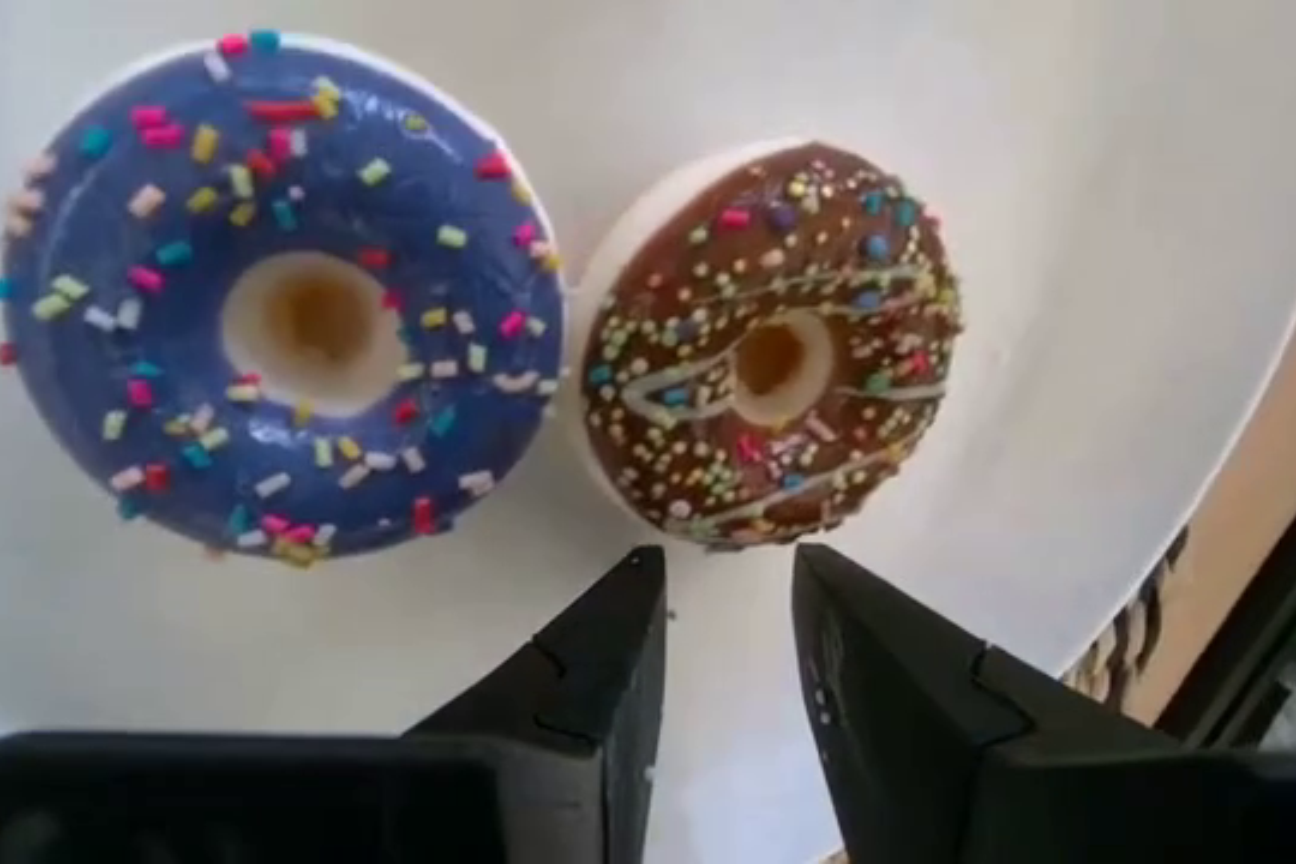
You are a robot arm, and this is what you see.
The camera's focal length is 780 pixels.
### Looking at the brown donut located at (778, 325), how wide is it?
0.049 meters.

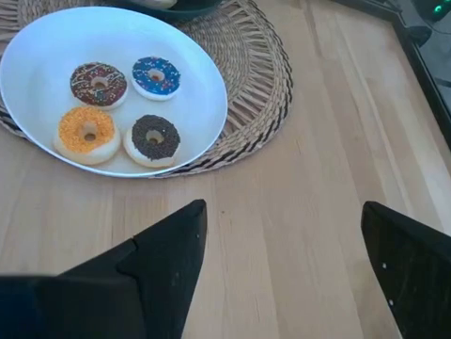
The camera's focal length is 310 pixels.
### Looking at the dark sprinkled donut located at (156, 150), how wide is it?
0.046 meters.

